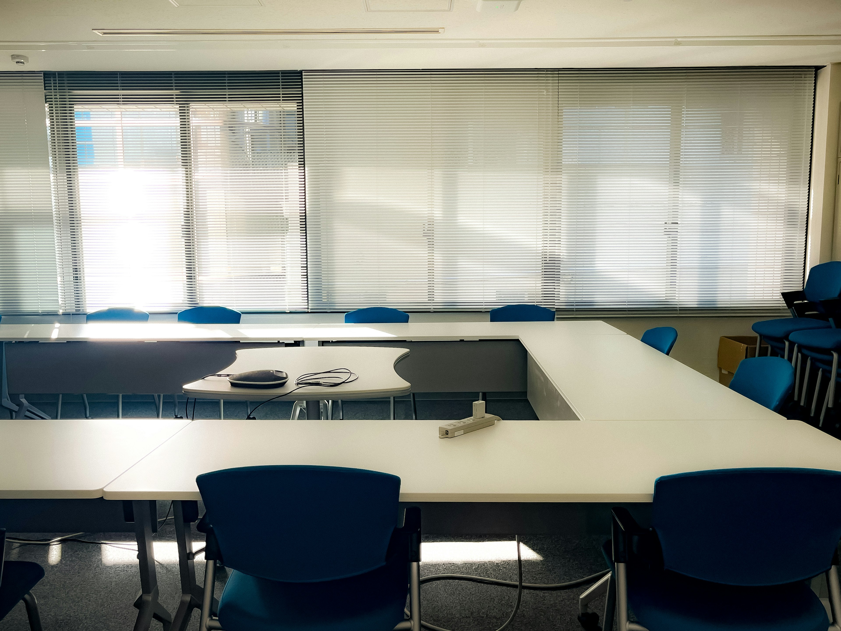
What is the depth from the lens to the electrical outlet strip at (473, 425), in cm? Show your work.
Opposite edges: (438, 436), (500, 417)
Physical span across the line of sight ≈ 21.0 cm
Span in pixels = √((500 - 438)² + (436 - 417)²) = 65 px
Focal length ≈ 570 px
Distance from the camera = focal length · physical span / span in pixels = 570 · 21.0 / 65 = 184.2 cm
